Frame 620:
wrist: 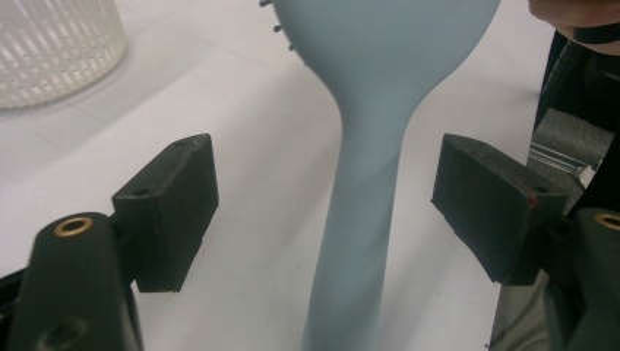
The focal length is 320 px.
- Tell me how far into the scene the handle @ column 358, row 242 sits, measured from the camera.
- Roughly 10.2 cm.
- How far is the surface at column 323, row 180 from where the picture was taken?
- 20.7 cm.
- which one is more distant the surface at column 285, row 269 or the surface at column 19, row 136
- I think the surface at column 19, row 136.
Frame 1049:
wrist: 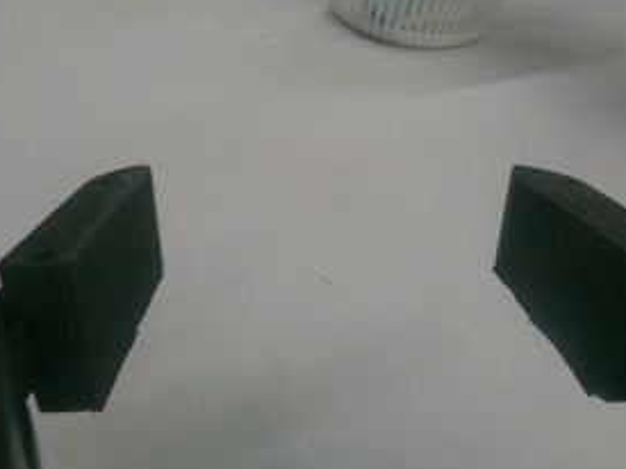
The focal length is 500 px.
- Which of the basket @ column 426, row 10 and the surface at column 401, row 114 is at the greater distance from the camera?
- Looks like the basket @ column 426, row 10.
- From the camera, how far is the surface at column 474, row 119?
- I'd say 29.1 cm.
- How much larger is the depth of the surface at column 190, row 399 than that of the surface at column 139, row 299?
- 4.7 cm behind.
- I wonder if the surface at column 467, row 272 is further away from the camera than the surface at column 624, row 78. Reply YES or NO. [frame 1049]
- NO.
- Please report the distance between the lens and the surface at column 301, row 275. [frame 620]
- Maybe 16.9 cm.
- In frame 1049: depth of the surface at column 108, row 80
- Close to 25.3 cm.
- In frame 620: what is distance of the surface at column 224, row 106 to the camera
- The camera is 24.2 cm from the surface at column 224, row 106.
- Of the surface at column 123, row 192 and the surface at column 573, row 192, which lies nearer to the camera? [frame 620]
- The surface at column 123, row 192 is in front.
